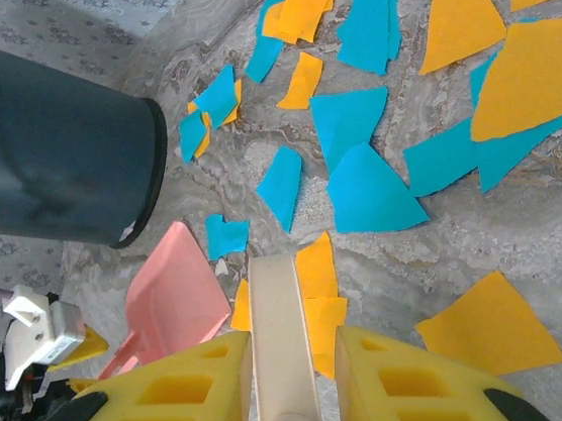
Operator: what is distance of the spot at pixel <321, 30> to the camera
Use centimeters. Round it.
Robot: Close to 35 cm.
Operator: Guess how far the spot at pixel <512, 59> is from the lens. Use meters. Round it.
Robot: About 0.23 m.
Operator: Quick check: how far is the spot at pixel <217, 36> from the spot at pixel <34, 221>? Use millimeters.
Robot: Around 315 mm.
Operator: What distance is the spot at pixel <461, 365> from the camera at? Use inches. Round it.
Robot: It's 3 in away.
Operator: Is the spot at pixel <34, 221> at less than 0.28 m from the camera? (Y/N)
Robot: N
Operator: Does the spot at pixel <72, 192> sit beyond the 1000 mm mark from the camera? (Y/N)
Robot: N
